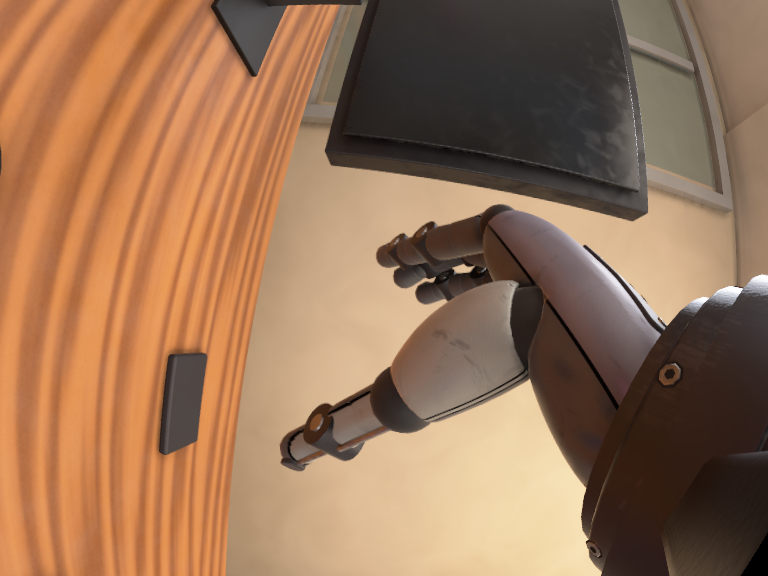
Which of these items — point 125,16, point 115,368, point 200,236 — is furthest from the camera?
point 200,236

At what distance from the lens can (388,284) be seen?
162.0 cm

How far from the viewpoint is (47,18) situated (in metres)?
0.159

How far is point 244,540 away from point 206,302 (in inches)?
62.79

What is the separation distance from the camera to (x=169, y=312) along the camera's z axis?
1.427 feet

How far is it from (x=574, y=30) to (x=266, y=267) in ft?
4.968

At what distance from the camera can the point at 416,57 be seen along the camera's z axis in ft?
1.246

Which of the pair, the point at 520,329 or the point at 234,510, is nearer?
the point at 520,329

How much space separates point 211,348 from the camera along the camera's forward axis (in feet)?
1.838

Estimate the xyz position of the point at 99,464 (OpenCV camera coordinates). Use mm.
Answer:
(-306, 190, 307)

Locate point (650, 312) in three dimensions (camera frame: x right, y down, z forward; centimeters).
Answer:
(5.3, 0.5, 6.4)

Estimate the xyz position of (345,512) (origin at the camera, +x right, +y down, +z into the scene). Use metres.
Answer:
(-0.169, 0.988, 1.503)

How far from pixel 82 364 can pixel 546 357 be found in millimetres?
392

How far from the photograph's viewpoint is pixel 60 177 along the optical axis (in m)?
0.231

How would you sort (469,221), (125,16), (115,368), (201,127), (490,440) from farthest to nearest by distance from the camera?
(490,440), (201,127), (115,368), (125,16), (469,221)

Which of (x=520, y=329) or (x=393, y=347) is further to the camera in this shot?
(x=393, y=347)

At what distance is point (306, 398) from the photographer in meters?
1.579

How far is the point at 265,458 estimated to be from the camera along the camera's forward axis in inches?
61.16

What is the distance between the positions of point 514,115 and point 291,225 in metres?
1.429

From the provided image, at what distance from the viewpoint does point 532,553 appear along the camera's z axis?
1419 mm

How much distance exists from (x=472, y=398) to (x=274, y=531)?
73.92 inches

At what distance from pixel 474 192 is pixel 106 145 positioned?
155.0 cm

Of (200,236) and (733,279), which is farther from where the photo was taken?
(733,279)
